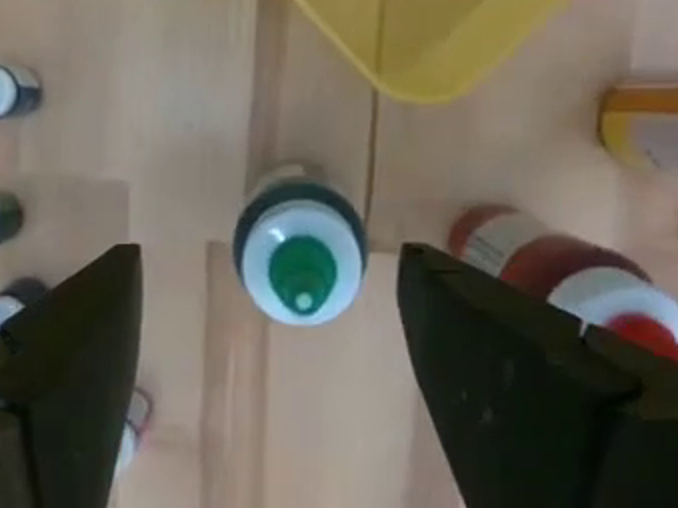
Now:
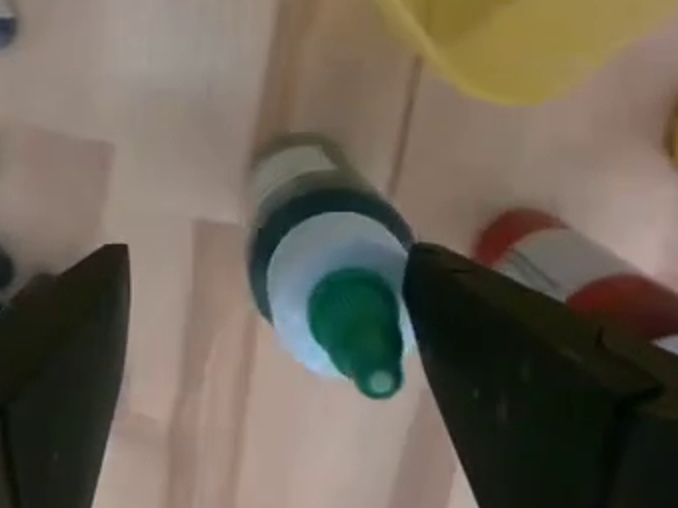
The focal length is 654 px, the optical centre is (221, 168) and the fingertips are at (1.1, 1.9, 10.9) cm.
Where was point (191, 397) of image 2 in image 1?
[215, 405]
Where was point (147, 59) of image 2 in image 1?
[151, 110]
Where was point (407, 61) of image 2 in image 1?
[368, 92]
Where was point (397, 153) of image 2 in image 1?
[369, 166]
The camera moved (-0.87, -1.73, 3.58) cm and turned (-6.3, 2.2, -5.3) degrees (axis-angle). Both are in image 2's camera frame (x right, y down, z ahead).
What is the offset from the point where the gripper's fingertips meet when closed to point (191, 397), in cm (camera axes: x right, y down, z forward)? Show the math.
Match in image 1: (215, 405)
Lens distortion: small
With the camera's turn undone = (215, 405) rotated by (6.3, -2.2, 5.3) degrees = (173, 324)
Parallax in y = 324 − 397 = -73 px
Pixels from centre = 324 − 168 = 156 px
Depth = (focal length × move down − pixels from centre × move ahead) ÷ parallax = (654 × (-1.73) − 156 × 3.58) ÷ (-73) = (-1131.42 − 558.48) ÷ (-73) = -1689.9 ÷ (-73) = 23.1 cm
Right of the camera = (x − centre x) × depth ÷ focal length = (191 − 221) × 23.1 ÷ 654 = -1.1 cm
Down from the camera = (y − centre y) × depth ÷ focal length = (397 − 168) × 23.1 ÷ 654 = 8.1 cm
From the fingertips = (right, down, depth) − fingertips = (-1.1, 8.1, 23.1) − (1.1, 1.9, 10.9) = (-2.2, 6.2, 12.2) cm
Between the fingers? no
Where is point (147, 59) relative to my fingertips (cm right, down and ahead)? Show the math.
Match in image 1: (151, 110)
Lens distortion: small
With the camera's turn undone = (151, 110) rotated by (6.3, -2.2, 5.3) degrees = (133, 29)
Parallax in y = 29 − 59 = -30 px
Pixels from centre = 29 − 168 = -139 px
Depth = (focal length × move down − pixels from centre × move ahead) ÷ parallax = (654 × (-1.73) − (-139) × 3.58) ÷ (-30) = (-1131.42 − (-497.62)) ÷ (-30) = -633.8 ÷ (-30) = 21.1 cm
Right of the camera = (x − centre x) × depth ÷ focal length = (147 − 221) × 21.1 ÷ 654 = -2.4 cm
Down from the camera = (y − centre y) × depth ÷ focal length = (59 − 168) × 21.1 ÷ 654 = -3.5 cm
From the fingertips = (right, down, depth) − fingertips = (-2.4, -3.5, 21.1) − (1.1, 1.9, 10.9) = (-3.5, -5.4, 10.2) cm
Between the fingers? no
